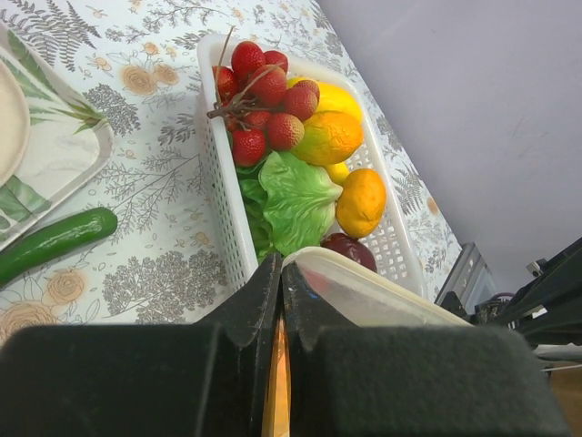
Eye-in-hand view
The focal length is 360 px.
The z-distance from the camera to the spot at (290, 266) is 5 inches.
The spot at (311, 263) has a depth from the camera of 7 inches.
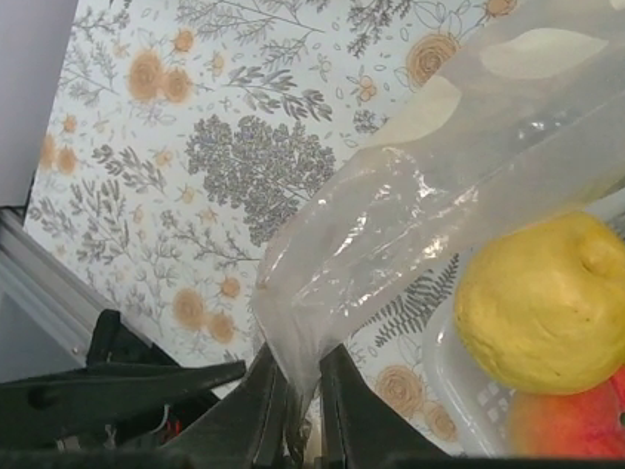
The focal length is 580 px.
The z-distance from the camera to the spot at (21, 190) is 28 inches.
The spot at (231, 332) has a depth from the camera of 20 inches.
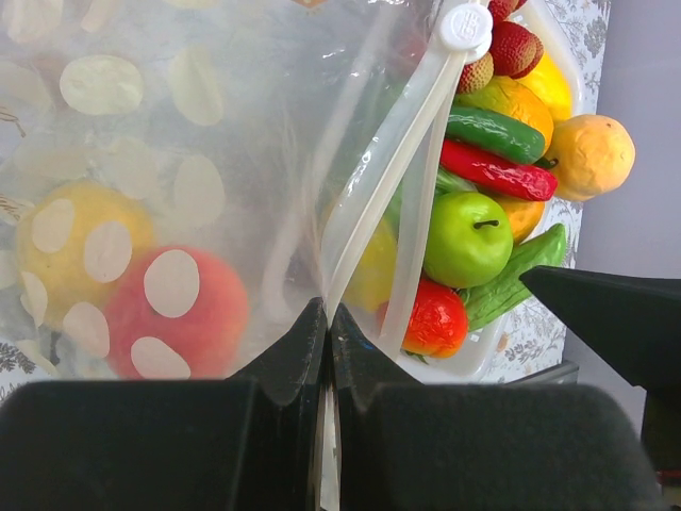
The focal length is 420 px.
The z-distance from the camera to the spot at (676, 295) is 6 inches.
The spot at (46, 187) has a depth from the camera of 10 inches.
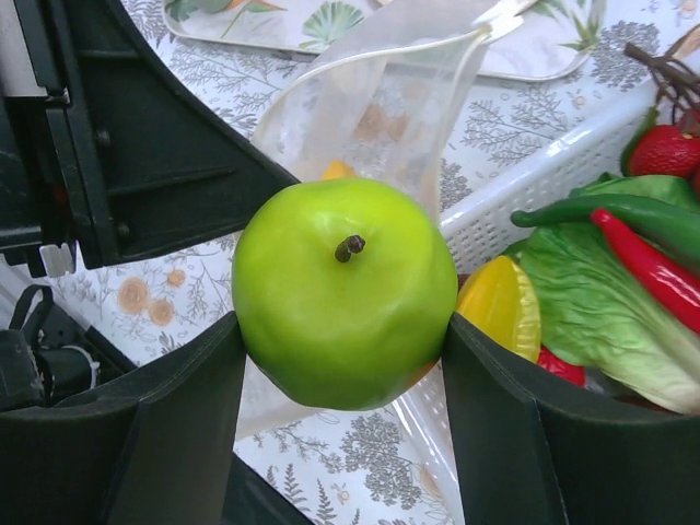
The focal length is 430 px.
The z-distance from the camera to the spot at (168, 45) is 19 inches.
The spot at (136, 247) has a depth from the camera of 6 inches.
